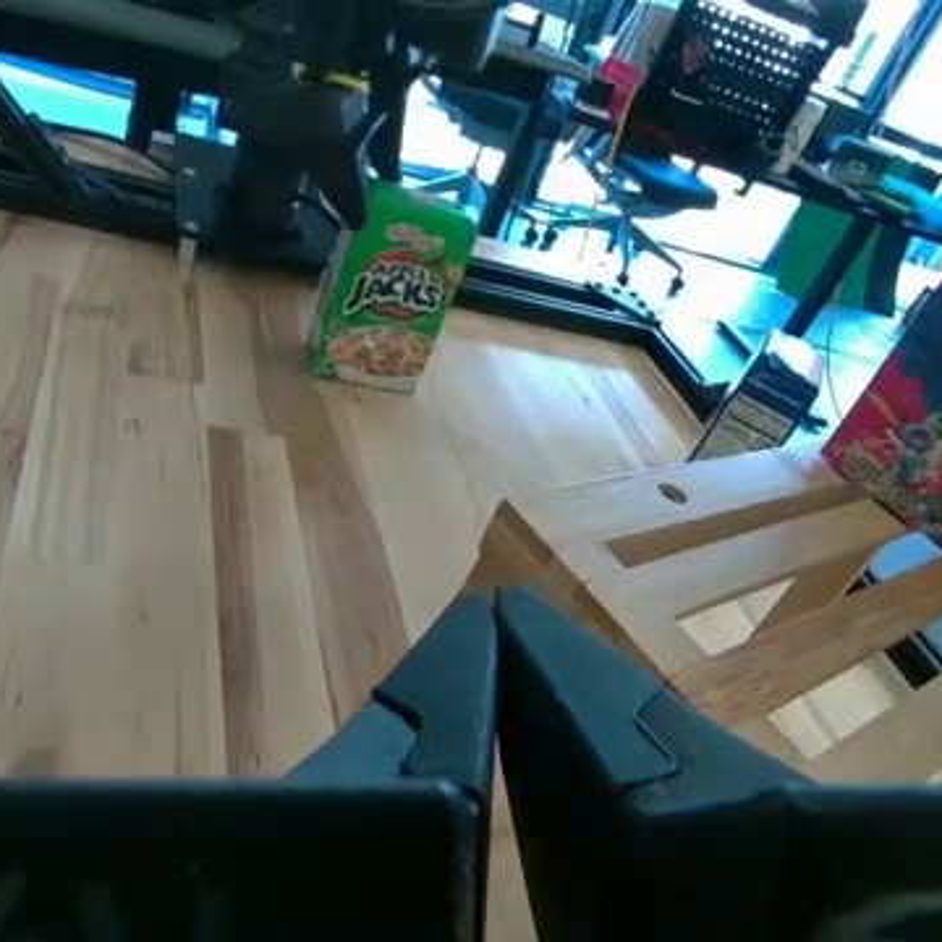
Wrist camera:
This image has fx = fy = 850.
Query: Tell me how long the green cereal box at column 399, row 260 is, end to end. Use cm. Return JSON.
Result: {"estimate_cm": 12.7}
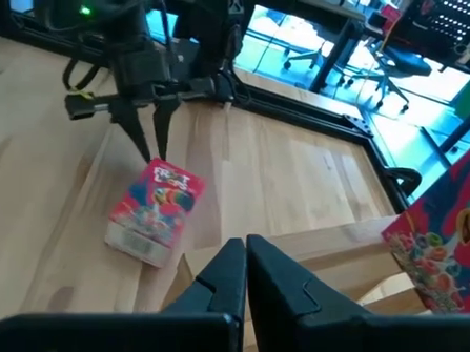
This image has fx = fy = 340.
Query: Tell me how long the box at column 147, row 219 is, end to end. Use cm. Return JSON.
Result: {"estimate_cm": 10.9}
